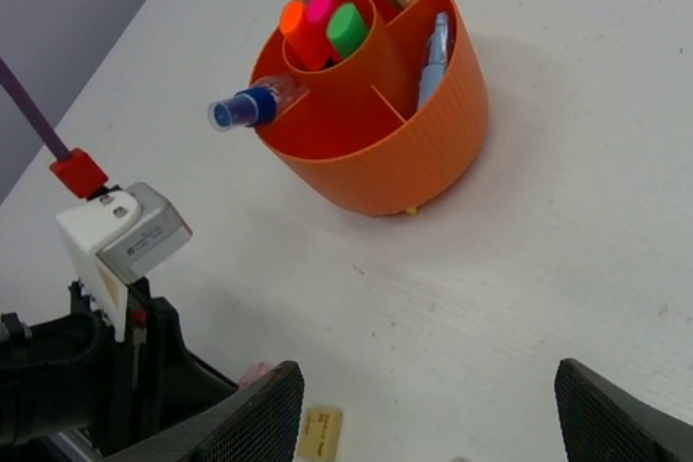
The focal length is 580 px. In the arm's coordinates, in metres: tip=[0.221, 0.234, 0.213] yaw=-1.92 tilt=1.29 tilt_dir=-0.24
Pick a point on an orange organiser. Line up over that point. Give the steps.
Orange organiser: at (379, 155)
Going straight down, the gripper lands at: (560, 453)
Gap right in the image ≈ -0.076 m
Gap up in the image ≈ 0.161 m
Image right, in the arm's axes = (cos(yaw), sin(yaw)) = (cos(-1.92), sin(-1.92)) = (-0.342, -0.940)
Image up, in the arm's axes = (-sin(yaw), cos(yaw)) = (0.940, -0.342)
Move = gap right · image right + gap up · image up = -0.076 · (-0.342, -0.940) + 0.161 · (0.940, -0.342) = (0.177, 0.016) m
Target = tip + move = (0.221, 0.234) + (0.177, 0.016) = (0.398, 0.250) m
Length of the move = √(0.177² + 0.016²) = 0.178 m
Lined up before moving (within 0.02 m)? 0.178 ≥ 0.02, so no
